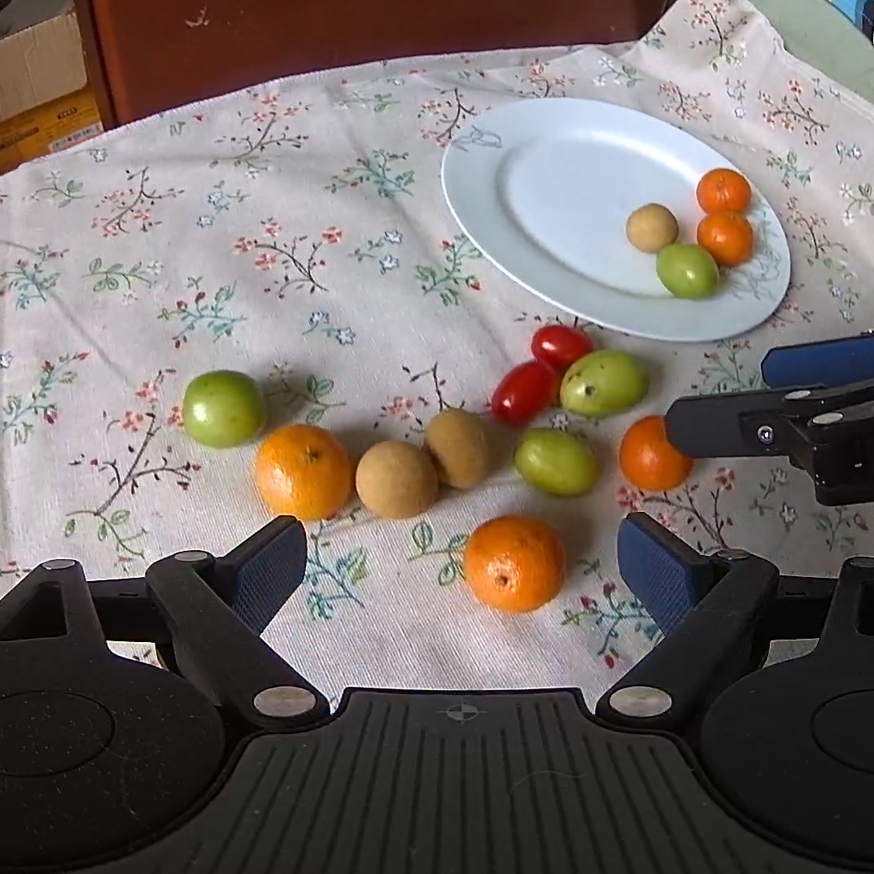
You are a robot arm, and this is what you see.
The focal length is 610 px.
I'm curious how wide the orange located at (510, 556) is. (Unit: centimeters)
3.3
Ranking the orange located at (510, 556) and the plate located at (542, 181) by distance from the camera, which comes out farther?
plate
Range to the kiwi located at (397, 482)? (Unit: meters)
0.198
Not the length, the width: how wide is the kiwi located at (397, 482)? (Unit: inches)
1.1
